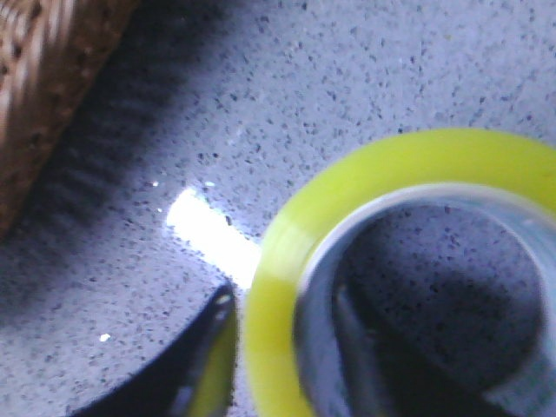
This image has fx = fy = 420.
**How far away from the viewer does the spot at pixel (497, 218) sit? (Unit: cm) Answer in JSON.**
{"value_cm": 14.4}

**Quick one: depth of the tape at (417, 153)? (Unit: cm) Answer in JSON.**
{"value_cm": 12.5}

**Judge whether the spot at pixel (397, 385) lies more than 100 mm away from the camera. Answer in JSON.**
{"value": false}

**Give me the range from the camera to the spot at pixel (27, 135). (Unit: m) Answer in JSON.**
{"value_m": 0.173}

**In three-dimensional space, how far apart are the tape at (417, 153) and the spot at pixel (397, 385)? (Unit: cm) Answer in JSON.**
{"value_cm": 7.3}

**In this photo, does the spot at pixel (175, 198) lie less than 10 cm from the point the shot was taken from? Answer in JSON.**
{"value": false}

